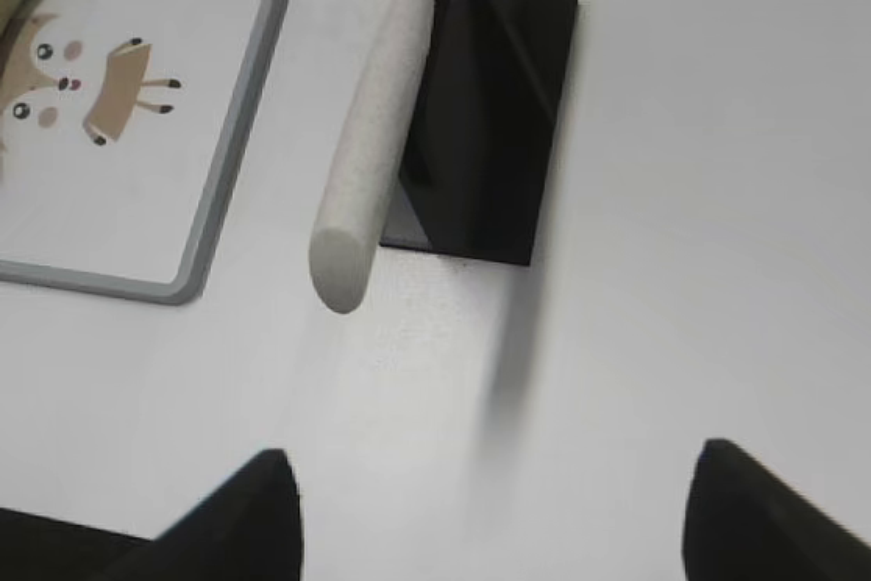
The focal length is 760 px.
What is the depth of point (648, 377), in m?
0.36
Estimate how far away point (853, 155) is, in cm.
37.6
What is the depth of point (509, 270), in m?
0.38
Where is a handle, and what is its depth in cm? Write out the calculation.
Pixel: (376, 128)
Edges: (338, 143), (400, 160)
Size in the image = √((400 − 338)² + (160 − 143)²) = 64 px
Actual size ≈ 2.0 cm
Distance from the camera = focal length × actual size ÷ size in the image = 760 × 2.0 ÷ 64 = 23.8 cm
